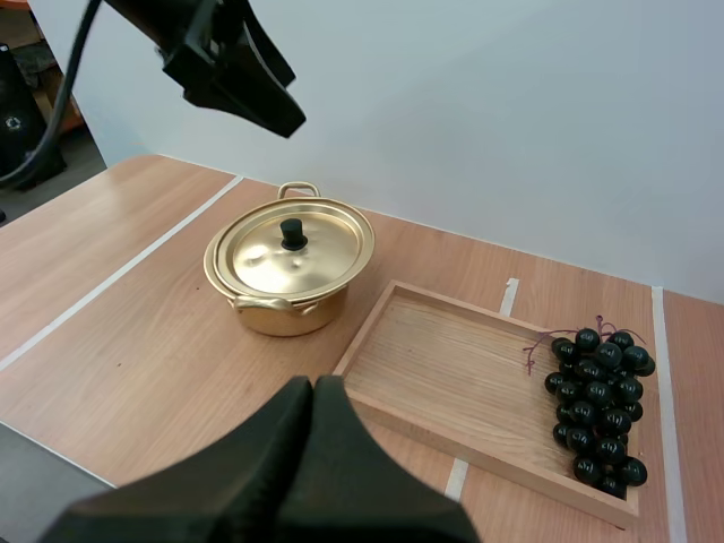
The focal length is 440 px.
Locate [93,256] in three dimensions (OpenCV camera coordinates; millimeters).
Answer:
(-349, -25, 559)

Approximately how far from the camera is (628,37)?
1.295 feet

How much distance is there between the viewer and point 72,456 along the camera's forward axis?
366 millimetres

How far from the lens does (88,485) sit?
0.350 metres

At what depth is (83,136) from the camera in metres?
2.256

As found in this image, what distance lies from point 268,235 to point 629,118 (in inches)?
15.28

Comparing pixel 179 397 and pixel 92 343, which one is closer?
pixel 179 397

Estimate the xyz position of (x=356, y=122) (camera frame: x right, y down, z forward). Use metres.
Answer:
(-0.010, -0.197, 0.563)

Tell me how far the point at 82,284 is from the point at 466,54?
511 millimetres

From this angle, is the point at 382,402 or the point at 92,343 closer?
the point at 382,402

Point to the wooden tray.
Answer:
(454, 375)

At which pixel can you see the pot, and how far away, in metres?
(289, 265), 0.442 metres

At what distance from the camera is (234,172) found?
713mm

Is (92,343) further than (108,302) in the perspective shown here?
No

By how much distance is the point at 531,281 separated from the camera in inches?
21.25

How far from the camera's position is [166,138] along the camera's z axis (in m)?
0.726

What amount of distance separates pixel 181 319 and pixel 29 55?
213.0 centimetres

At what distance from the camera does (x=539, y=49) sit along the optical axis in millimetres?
429

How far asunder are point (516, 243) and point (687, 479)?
1.019 feet
